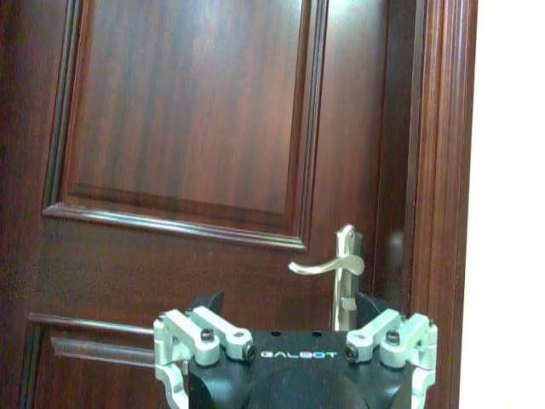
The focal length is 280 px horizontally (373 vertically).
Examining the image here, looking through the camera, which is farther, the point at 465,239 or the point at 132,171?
the point at 132,171

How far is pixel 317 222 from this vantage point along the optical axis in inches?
18.46

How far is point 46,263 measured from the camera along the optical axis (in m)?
0.440

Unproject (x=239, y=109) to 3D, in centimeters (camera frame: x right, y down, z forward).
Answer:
(-6.7, -12.5, 47.4)

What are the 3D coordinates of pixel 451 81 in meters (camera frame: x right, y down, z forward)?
(0.236, -0.128, 0.377)

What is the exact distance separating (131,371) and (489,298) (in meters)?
0.540

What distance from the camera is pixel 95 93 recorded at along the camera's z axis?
1.514 feet

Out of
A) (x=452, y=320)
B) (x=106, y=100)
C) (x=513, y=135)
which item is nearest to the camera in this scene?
(x=452, y=320)

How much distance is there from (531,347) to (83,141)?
2.333 feet

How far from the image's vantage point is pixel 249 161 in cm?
47.0

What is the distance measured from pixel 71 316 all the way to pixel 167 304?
0.152 metres

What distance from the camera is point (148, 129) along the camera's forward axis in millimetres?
464

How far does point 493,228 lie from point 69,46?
0.695 m

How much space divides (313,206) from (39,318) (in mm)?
462

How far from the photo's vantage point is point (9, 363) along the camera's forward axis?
1.412 feet

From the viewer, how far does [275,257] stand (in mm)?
461

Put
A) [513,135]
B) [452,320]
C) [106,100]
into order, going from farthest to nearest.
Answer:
[106,100] > [513,135] > [452,320]

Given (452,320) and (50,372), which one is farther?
(50,372)

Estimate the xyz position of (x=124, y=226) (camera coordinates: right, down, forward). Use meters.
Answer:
(-0.253, 0.024, 0.451)

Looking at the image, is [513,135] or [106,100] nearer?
[513,135]

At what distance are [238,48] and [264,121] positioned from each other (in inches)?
4.22

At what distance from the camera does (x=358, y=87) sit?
0.487 meters

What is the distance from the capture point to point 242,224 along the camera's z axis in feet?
1.520
